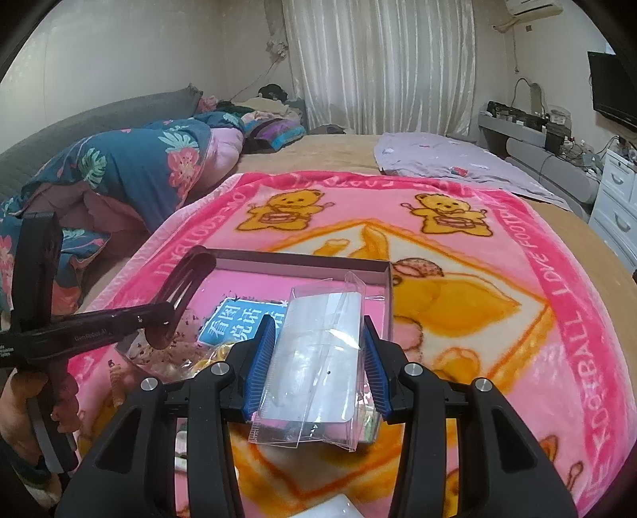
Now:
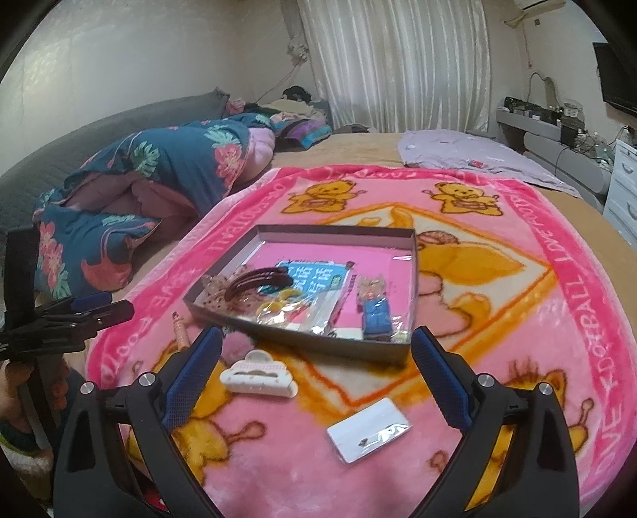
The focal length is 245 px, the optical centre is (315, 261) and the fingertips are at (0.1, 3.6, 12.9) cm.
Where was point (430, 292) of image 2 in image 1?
[406, 347]
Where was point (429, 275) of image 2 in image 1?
[405, 322]
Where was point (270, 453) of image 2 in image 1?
out of view
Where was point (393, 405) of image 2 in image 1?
[350, 501]
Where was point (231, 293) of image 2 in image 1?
[167, 339]
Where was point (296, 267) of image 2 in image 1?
[242, 309]
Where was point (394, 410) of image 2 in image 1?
[351, 509]
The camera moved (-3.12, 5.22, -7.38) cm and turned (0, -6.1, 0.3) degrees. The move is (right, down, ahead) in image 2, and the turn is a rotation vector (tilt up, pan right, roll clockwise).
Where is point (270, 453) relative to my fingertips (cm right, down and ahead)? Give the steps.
Same point in image 1: out of view, so can't triangulate
Estimated depth ≈ 16.7 cm
Right of the camera ≈ -4.0 cm
Down from the camera ≈ 17.1 cm
From the fingertips = (right, down, depth) − fingertips = (-4.0, 17.1, 16.7) − (0.1, 3.6, 12.9) = (-4.1, 13.5, 3.8) cm
Would the fingertips close on that exact spot? no
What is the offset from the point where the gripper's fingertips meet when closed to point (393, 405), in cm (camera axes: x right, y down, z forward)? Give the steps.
Same point in image 1: (350, 501)
Lens distortion: too large to triangulate
Estimated depth ≈ 18.4 cm
Right of the camera ≈ 7.0 cm
Down from the camera ≈ 12.9 cm
From the fingertips = (right, down, depth) − fingertips = (7.0, 12.9, 18.4) − (0.1, 3.6, 12.9) = (6.9, 9.3, 5.5) cm
Would the fingertips close on that exact spot? no
